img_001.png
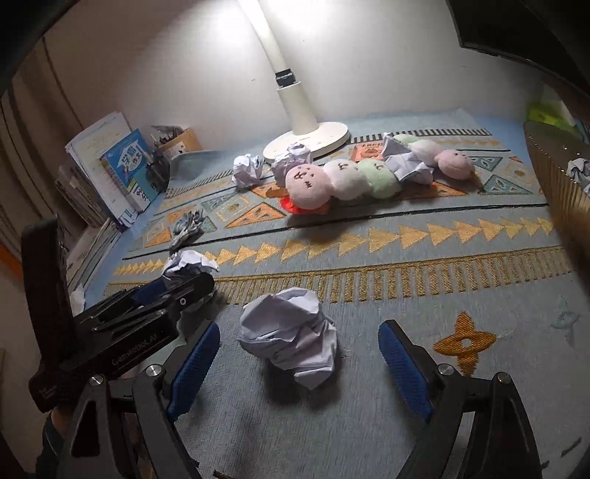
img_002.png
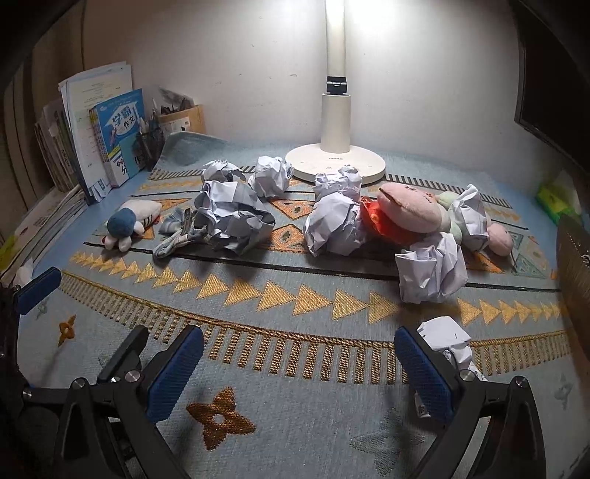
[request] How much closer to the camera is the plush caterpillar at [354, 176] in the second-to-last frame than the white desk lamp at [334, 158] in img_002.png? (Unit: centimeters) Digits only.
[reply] 13.1
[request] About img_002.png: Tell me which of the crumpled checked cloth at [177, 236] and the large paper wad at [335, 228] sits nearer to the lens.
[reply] large paper wad
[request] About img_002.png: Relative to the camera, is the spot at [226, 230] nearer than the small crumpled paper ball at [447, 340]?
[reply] no
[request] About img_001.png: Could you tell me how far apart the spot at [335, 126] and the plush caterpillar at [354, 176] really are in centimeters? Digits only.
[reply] 23.5
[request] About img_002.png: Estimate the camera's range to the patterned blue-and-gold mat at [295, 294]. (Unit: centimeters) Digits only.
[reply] 16.6
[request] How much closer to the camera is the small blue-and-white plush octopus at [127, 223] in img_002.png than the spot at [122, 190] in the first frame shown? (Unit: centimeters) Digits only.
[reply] 24.5
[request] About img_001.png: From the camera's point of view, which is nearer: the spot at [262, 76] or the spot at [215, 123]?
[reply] spot at [262, 76]
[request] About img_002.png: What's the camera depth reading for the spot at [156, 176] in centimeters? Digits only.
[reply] 35.6
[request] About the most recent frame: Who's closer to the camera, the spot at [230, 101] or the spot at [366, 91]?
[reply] spot at [366, 91]
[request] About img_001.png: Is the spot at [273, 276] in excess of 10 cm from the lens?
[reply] yes
